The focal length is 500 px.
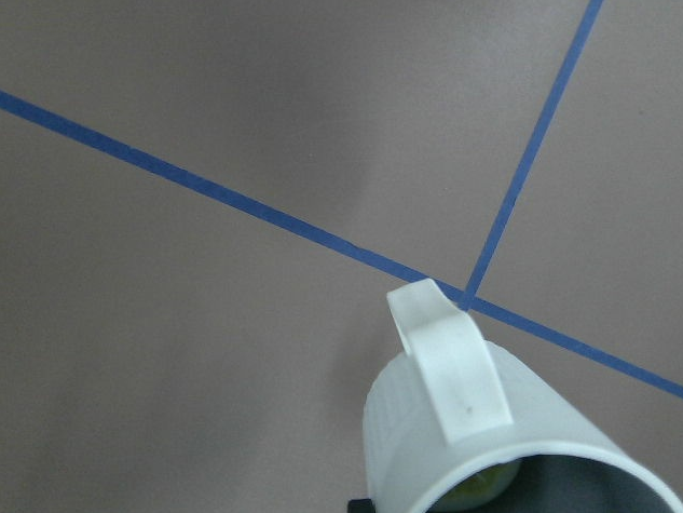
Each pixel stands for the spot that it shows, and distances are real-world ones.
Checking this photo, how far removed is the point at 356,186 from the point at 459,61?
0.113 metres

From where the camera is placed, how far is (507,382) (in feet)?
0.539

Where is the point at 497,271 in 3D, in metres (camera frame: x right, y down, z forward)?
(0.119, 0.011, 0.381)

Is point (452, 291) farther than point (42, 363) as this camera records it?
Yes

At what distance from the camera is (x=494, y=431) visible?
0.129 metres

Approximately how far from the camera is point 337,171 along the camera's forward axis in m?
0.344

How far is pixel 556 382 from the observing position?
0.407 metres

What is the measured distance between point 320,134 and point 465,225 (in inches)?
4.91

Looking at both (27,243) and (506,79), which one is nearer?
(27,243)

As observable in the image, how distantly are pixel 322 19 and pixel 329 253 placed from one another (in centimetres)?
15.3

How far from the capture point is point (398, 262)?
0.363 meters

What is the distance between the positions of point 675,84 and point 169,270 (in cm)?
40.5

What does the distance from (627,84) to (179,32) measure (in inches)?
12.82

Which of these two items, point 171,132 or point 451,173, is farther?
point 451,173

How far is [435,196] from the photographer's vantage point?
0.361 m

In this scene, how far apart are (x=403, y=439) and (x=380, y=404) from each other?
28 millimetres

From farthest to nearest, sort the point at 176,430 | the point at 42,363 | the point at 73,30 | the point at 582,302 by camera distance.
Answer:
the point at 582,302, the point at 176,430, the point at 42,363, the point at 73,30

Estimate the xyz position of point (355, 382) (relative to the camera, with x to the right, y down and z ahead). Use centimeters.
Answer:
(1.0, 9.3, 36.9)

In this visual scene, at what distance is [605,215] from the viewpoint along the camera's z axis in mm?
394

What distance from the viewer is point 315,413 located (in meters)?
0.366

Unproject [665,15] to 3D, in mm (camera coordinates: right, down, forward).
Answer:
(247, -183, 380)

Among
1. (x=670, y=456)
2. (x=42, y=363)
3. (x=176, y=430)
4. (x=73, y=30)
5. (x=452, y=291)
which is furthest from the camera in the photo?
(x=670, y=456)

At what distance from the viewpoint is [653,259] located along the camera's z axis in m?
0.409
